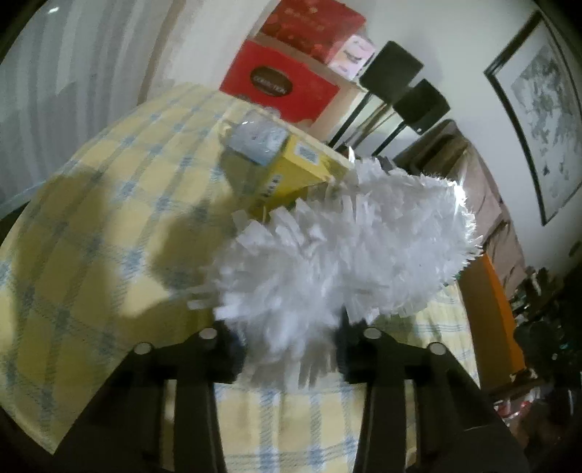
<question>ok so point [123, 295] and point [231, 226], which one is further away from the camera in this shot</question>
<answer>Point [231, 226]</answer>
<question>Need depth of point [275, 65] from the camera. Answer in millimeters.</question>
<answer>441 mm</answer>
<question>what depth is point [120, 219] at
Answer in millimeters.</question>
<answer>98 mm</answer>
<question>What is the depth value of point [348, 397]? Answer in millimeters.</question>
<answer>108 mm</answer>
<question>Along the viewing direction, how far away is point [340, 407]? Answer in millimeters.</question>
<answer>102 mm</answer>
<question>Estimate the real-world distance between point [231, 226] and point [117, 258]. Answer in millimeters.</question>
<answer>72 mm</answer>
